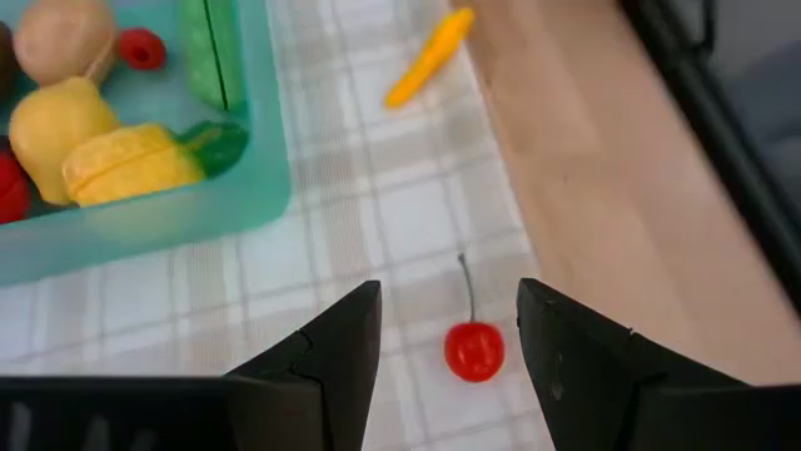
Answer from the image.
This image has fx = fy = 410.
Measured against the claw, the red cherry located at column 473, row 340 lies right.
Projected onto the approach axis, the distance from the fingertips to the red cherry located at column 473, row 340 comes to 5 cm.
